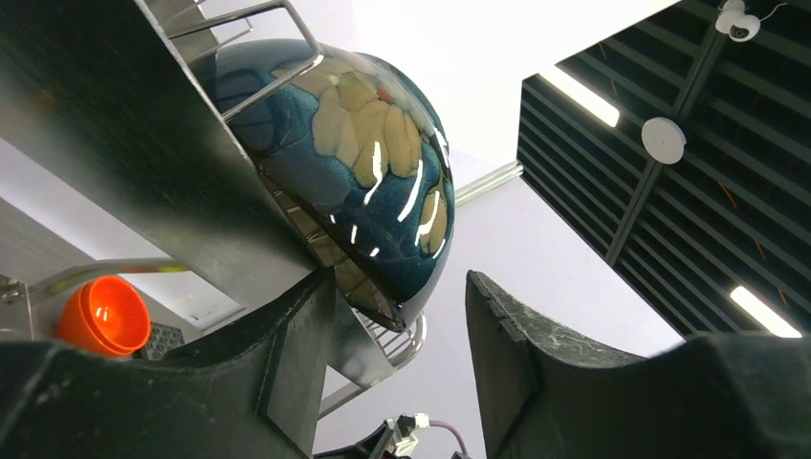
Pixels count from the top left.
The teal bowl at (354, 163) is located 6 centimetres from the end effector's fingertips.
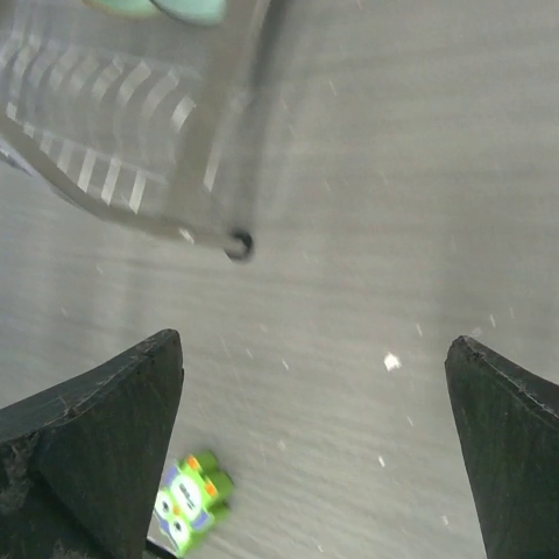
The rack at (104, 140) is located 42 centimetres from the end effector's fingertips.
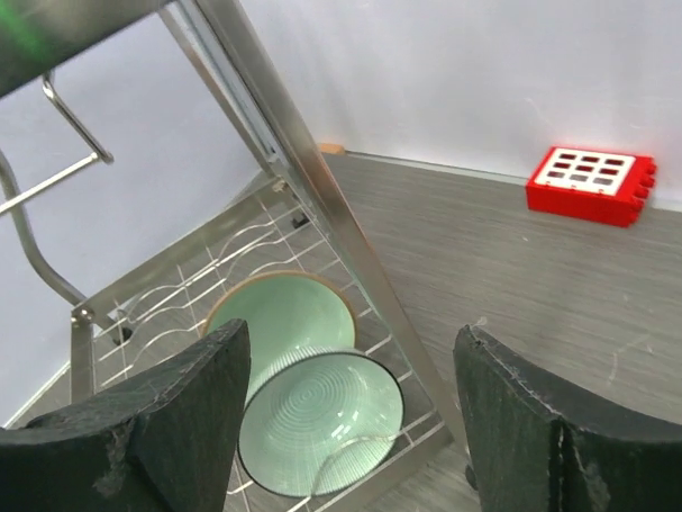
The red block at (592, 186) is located 38 centimetres from the end effector's fingertips.
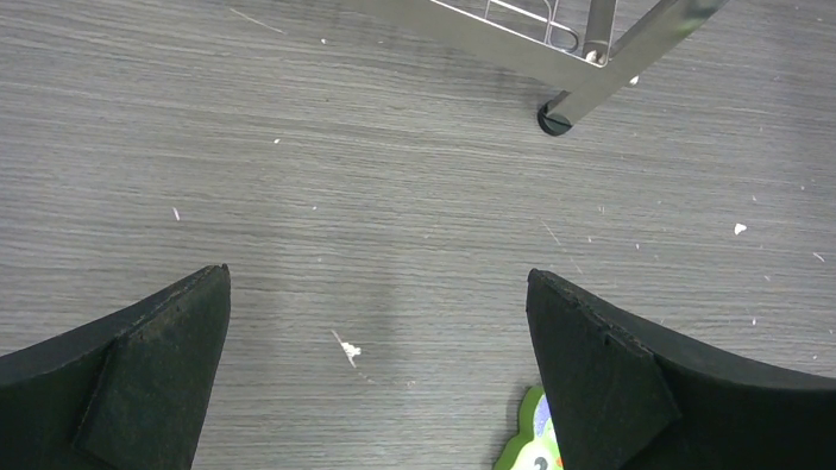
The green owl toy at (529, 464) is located 18 centimetres from the end effector's fingertips.
